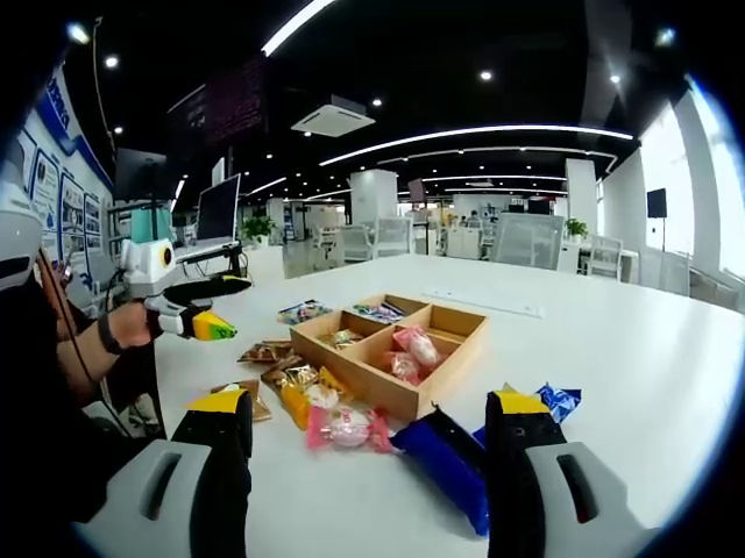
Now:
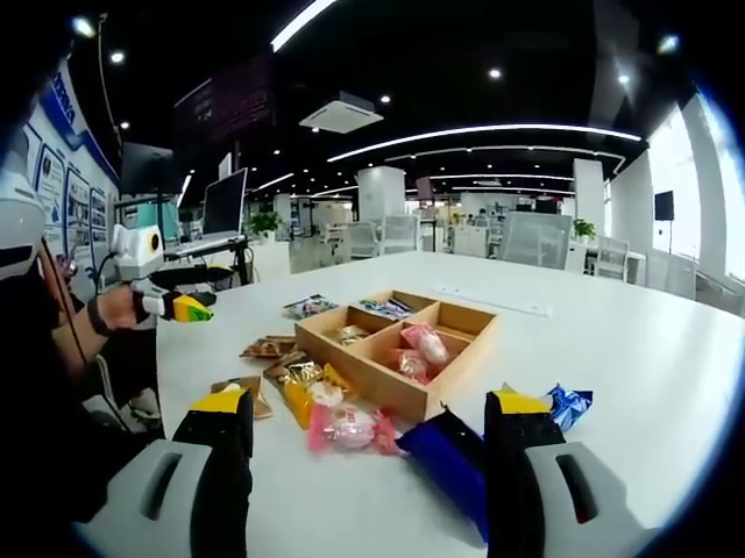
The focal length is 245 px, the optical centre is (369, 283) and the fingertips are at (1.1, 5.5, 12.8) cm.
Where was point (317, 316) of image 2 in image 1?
[311, 321]
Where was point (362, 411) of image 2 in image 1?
[357, 411]
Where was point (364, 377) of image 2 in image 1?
[359, 379]
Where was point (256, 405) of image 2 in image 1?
[255, 406]
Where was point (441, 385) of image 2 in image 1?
[432, 385]
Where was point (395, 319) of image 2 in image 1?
[387, 322]
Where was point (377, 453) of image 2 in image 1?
[372, 452]
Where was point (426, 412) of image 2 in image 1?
[418, 411]
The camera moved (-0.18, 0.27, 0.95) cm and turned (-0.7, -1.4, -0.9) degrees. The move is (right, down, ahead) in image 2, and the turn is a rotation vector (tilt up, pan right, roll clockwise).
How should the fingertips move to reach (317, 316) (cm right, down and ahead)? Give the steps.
In image 1: (311, 321)
Lens distortion: small
Corrected for the turn = (311, 321) rotated by (0.7, 1.4, 0.9) degrees = (317, 317)
Shift in y = 317 − 316 = 1 px, too small to triangulate
Estimated depth ≈ 33.3 cm
Right of the camera ≈ -7.3 cm
Down from the camera ≈ 4.7 cm
Offset = (right, down, depth) − fingertips = (-7.3, 4.7, 33.3) − (1.1, 5.5, 12.8) = (-8.4, -0.8, 20.5) cm
Between the fingers? no
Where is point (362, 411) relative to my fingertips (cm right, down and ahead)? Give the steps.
In image 1: (357, 411)
Lens distortion: small
Corrected for the turn = (357, 411) rotated by (0.7, 1.4, 0.9) degrees = (361, 407)
Shift in y = 407 − 411 = -4 px, too small to triangulate
Estimated depth ≈ 19.5 cm
Right of the camera ≈ -0.6 cm
Down from the camera ≈ 11.3 cm
Offset = (right, down, depth) − fingertips = (-0.6, 11.3, 19.5) − (1.1, 5.5, 12.8) = (-1.7, 5.8, 6.7) cm
Between the fingers? no
